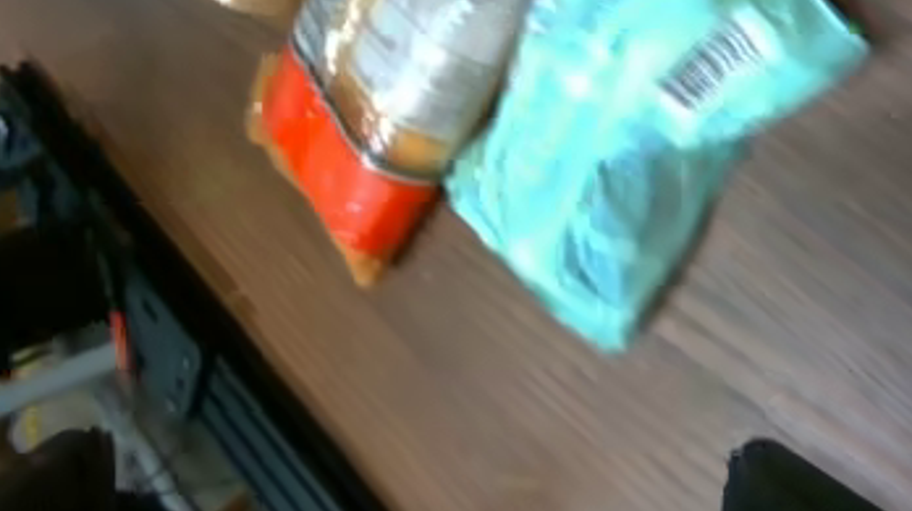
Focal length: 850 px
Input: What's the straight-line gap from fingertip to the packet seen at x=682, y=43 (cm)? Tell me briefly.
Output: Close to 14.0cm.
